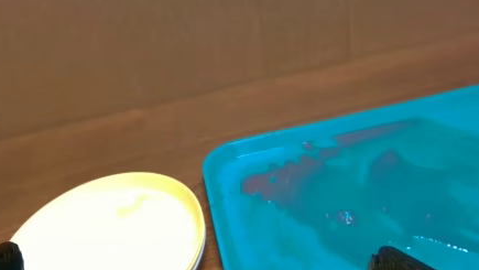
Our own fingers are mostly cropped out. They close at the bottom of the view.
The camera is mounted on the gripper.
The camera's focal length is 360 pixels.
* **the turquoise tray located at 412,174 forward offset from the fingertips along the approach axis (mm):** 222
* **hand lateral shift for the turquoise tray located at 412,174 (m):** 0.208 right
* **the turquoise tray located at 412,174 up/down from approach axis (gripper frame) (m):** 0.113 down
